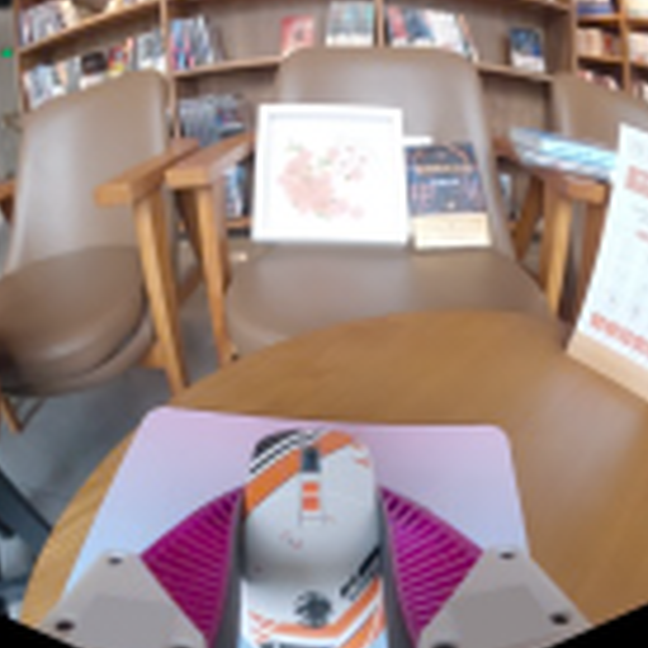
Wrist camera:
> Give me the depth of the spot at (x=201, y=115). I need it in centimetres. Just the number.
153.0
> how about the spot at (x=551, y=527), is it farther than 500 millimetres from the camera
No.
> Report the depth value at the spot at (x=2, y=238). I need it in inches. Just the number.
40.8
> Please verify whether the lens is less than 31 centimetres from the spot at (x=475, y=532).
Yes.
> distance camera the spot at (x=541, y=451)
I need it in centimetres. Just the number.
25.1
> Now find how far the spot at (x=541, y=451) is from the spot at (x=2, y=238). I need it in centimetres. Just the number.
149.5
